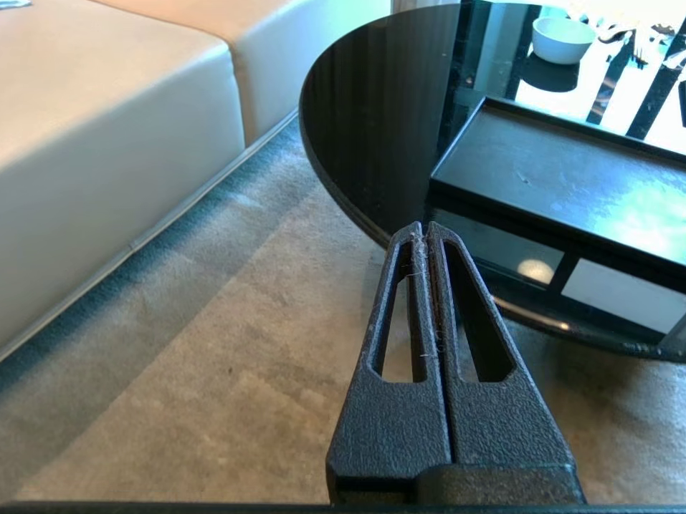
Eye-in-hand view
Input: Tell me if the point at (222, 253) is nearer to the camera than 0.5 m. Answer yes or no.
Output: no
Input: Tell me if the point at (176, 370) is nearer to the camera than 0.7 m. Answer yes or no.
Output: no
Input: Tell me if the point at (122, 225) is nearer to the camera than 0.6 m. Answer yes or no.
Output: no
